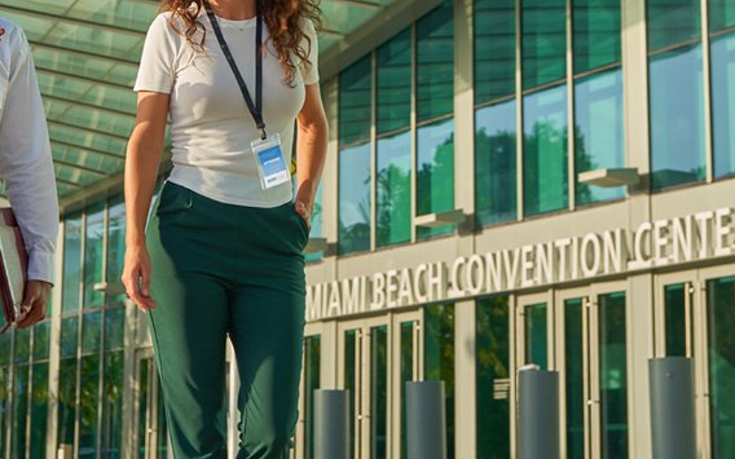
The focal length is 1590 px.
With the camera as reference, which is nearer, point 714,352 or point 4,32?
point 4,32

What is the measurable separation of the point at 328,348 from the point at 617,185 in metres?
6.73

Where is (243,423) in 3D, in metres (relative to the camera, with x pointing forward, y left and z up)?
(4.19, 0.33, -0.52)

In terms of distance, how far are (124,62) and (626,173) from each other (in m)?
9.46

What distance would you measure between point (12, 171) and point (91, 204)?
30.0 meters

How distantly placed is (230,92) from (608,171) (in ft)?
47.7

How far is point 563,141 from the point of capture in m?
20.1

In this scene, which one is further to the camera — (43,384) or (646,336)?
(43,384)

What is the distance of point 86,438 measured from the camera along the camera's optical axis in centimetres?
3188

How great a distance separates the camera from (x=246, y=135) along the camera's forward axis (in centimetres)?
428

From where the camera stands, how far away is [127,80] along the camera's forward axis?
25.9 meters

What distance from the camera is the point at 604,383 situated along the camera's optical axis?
18928 mm

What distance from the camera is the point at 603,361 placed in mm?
18996

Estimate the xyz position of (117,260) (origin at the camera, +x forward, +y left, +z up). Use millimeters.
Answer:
(32810, 5204, -645)

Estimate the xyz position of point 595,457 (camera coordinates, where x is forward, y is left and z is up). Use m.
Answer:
(18.86, -2.71, -2.70)

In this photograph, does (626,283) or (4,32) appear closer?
(4,32)

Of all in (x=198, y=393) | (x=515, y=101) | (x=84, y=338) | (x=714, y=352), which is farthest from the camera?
(x=84, y=338)

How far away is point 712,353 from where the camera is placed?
1744cm

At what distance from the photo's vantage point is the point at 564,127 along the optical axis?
20.1 meters

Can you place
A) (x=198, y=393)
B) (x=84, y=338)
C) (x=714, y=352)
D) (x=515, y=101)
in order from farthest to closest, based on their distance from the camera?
(x=84, y=338), (x=515, y=101), (x=714, y=352), (x=198, y=393)

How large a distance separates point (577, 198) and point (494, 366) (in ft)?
8.69

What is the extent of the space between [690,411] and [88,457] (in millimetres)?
23302

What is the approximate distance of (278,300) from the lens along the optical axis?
13.7 ft
